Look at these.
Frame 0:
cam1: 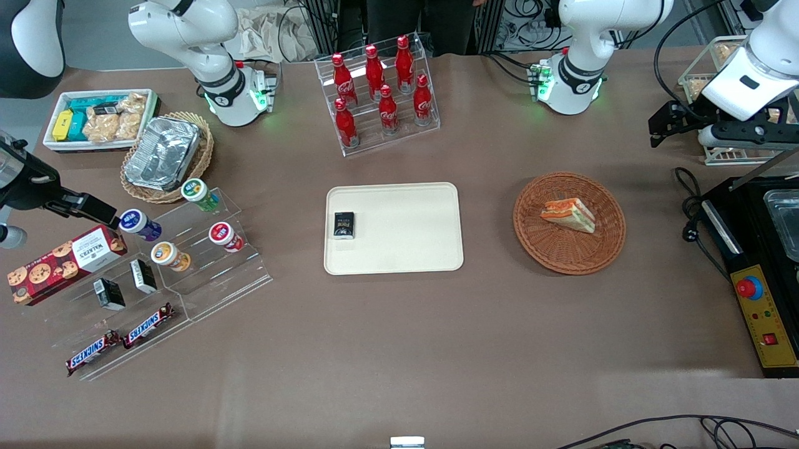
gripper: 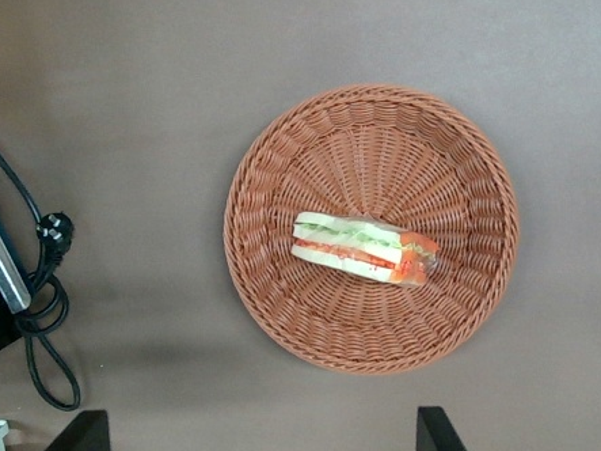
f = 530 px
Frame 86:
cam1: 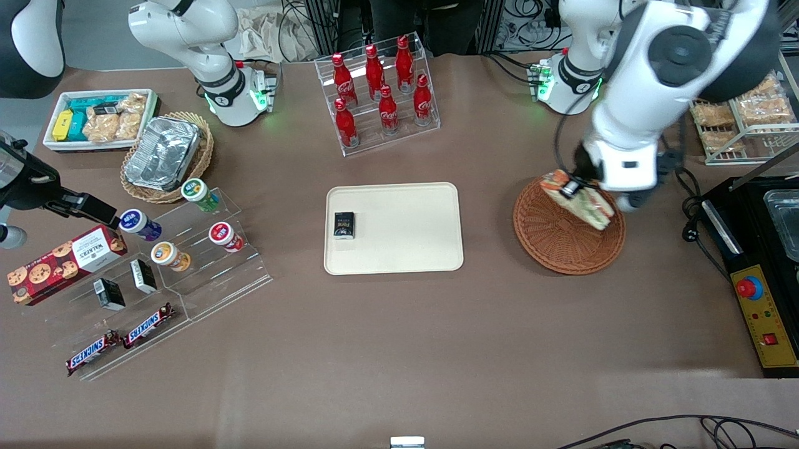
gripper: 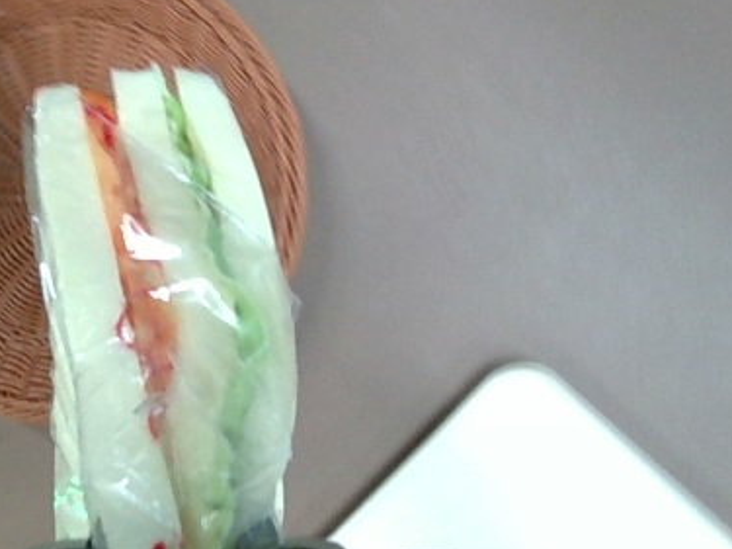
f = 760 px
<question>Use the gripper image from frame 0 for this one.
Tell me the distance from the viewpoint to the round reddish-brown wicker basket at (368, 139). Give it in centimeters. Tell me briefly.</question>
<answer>Close to 55.1 centimetres.</answer>
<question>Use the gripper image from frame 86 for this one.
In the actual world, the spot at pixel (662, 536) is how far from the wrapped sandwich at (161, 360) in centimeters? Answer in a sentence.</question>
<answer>The distance is about 51.4 centimetres.</answer>
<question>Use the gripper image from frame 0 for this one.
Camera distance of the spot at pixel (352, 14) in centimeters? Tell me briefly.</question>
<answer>Looks like 54.4 centimetres.</answer>
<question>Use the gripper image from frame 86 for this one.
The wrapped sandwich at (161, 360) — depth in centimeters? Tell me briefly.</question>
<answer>12.6 centimetres or so.</answer>
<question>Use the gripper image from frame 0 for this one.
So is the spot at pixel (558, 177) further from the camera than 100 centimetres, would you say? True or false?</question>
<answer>false</answer>
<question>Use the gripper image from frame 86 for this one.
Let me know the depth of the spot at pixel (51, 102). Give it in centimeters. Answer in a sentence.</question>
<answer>Its depth is about 14.5 centimetres.</answer>
